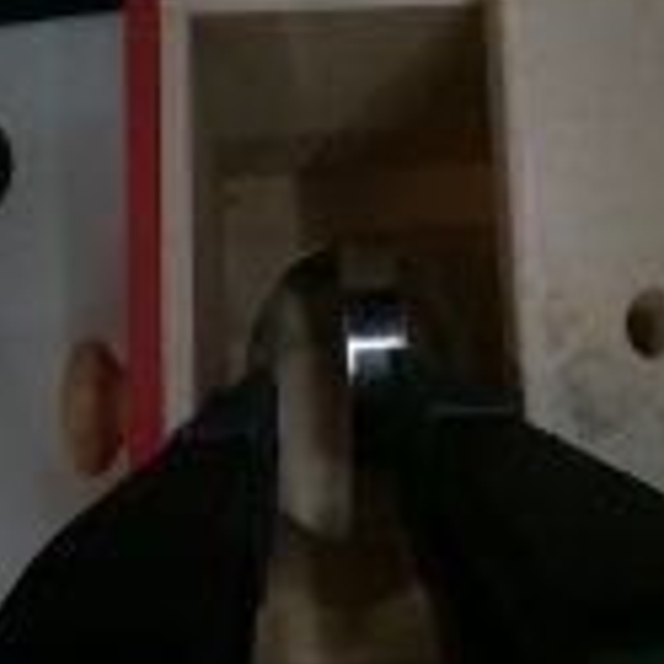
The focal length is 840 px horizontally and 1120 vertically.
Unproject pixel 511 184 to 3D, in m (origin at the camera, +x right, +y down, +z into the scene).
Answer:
(0.029, -0.018, 0.138)

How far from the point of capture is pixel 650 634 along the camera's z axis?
0.075 metres

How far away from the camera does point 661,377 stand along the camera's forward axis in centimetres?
13.5

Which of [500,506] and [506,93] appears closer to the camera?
[500,506]

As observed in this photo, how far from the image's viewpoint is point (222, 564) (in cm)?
8.8

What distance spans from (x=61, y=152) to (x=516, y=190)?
0.153 m

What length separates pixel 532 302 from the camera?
13.5 centimetres

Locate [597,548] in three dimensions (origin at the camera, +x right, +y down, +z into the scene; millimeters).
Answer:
(26, 16, 85)

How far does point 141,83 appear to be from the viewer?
0.141m

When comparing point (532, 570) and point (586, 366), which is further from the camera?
point (586, 366)

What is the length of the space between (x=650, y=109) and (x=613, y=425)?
4.0cm

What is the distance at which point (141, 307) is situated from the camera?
0.442ft

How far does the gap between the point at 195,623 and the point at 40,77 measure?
0.198 m

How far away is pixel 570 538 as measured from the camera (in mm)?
87

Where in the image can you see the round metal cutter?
(350,302)

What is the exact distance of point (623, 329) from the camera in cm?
13.5

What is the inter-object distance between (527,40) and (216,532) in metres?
0.085
